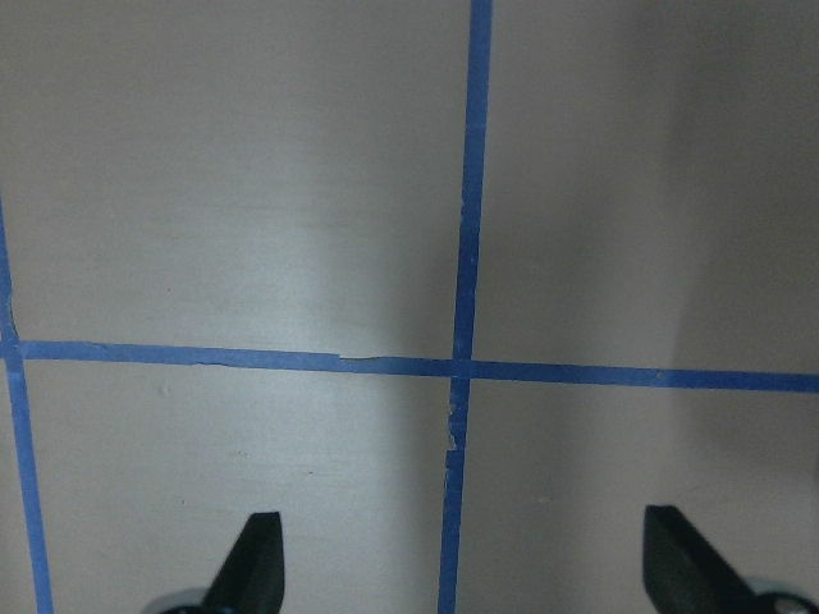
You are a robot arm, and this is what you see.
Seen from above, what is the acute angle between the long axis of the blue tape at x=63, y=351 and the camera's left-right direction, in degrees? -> About 2 degrees
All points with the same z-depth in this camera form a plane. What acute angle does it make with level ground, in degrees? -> About 13 degrees
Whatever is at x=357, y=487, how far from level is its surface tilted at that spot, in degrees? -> About 0 degrees
